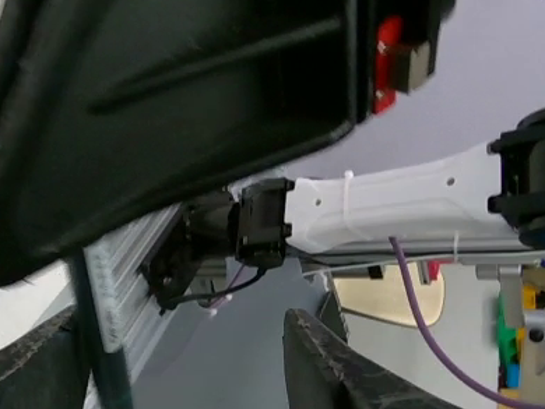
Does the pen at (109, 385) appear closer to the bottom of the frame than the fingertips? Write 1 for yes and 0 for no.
1

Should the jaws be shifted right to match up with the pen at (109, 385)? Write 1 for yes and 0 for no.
0

